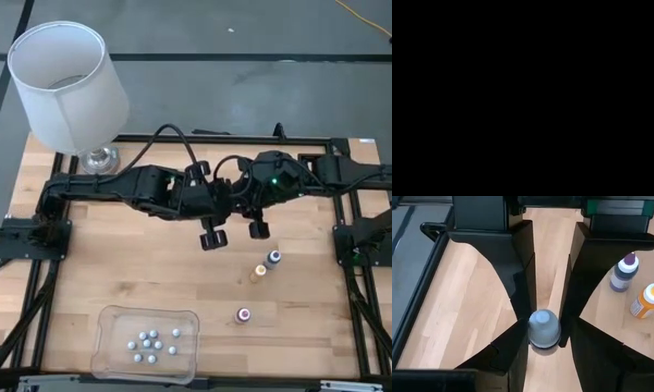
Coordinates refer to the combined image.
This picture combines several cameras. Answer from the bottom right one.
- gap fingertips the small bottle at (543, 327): 0.8 cm
